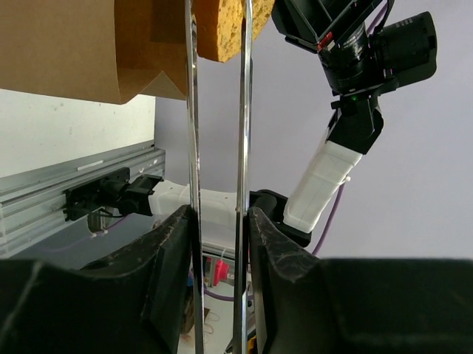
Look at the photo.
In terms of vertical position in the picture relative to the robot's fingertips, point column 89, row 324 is further down.
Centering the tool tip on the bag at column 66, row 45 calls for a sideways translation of 4.1 in to the left.
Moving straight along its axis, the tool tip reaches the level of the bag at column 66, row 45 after 4.3 in.
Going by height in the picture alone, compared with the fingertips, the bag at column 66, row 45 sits higher.
